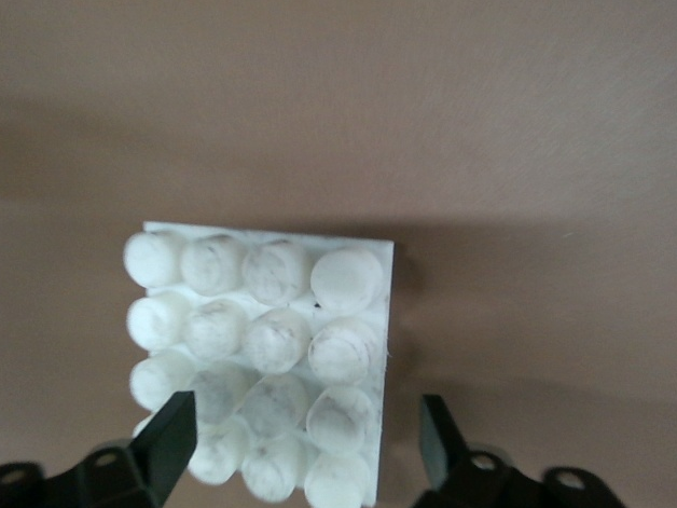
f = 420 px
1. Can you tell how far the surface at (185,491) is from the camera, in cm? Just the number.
24.4
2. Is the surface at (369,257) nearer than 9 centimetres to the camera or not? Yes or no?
no
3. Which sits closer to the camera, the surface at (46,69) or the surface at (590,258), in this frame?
surface at (590,258)
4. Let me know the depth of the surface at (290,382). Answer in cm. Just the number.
17.2
